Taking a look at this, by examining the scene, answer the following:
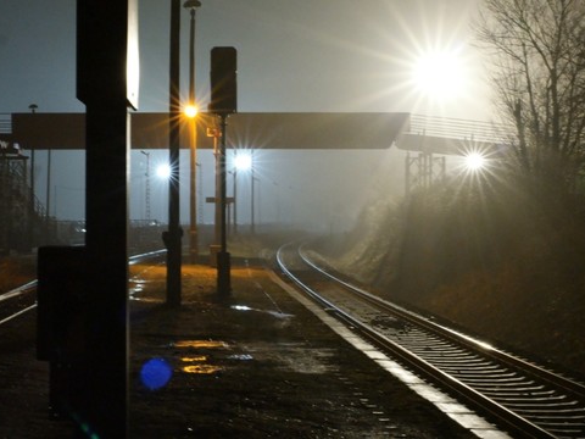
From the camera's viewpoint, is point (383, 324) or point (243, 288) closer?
point (383, 324)

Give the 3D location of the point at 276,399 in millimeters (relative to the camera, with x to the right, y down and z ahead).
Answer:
(-189, 2061, 9265)

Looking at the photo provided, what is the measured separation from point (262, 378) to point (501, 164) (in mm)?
20605

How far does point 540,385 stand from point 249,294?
1398cm

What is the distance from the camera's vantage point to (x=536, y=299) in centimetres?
1900

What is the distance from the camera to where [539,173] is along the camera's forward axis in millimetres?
24543

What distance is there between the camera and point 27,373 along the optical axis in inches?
407

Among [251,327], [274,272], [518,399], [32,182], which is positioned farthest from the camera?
[32,182]

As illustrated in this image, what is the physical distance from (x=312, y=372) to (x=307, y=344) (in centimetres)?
283

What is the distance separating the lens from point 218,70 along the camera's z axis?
20.0 meters

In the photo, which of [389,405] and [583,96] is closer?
[389,405]

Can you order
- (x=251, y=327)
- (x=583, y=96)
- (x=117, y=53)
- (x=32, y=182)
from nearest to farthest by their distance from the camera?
1. (x=117, y=53)
2. (x=251, y=327)
3. (x=583, y=96)
4. (x=32, y=182)

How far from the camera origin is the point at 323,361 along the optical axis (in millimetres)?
12184

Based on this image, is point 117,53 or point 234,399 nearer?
point 117,53

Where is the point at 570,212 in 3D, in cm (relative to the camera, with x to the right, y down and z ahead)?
(730, -18, 2151)

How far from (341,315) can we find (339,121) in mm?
29323

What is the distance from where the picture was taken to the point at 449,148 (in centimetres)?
5130

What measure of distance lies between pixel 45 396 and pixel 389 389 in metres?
4.12

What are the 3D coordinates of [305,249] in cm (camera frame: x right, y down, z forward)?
(104, 243, 6584)

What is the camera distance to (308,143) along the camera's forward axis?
48.8 metres

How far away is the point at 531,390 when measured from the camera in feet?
33.3

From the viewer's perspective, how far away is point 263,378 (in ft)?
34.7

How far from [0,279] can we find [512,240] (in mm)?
17115
